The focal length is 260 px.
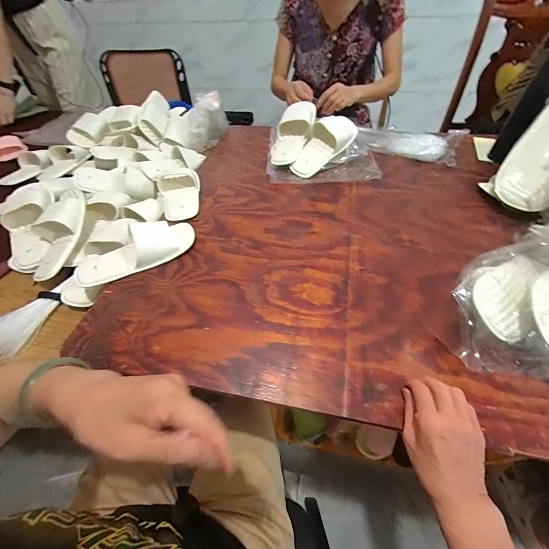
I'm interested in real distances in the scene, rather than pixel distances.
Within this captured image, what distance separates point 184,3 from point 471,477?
2.752 metres

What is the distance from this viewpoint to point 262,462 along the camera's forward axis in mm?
469

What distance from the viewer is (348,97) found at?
792mm

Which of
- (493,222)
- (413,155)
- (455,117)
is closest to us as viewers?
(493,222)

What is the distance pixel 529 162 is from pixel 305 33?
0.837 meters

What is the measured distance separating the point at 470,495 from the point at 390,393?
0.118m

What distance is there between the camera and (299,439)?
0.851 m

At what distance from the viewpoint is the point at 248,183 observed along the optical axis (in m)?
0.689

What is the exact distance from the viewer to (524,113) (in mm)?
653

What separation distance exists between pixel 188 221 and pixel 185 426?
1.634ft

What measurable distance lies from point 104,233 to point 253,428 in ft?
1.763

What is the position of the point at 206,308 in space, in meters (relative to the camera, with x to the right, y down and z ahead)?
(-0.117, 0.058, 0.450)

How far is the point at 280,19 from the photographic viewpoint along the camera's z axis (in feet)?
3.112

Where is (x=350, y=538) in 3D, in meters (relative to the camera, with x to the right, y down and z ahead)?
(0.217, 0.752, 0.742)

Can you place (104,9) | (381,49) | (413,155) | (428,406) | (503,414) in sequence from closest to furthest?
1. (428,406)
2. (503,414)
3. (413,155)
4. (381,49)
5. (104,9)

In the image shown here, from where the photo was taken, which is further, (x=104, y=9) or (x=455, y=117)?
(x=104, y=9)

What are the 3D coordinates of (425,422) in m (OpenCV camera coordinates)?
(0.160, 0.157, 0.276)

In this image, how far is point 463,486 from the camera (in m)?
0.254

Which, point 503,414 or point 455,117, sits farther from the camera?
point 455,117

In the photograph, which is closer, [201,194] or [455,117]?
[201,194]

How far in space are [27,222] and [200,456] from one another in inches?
29.10

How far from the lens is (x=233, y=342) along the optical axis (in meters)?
0.409

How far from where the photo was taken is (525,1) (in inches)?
41.79
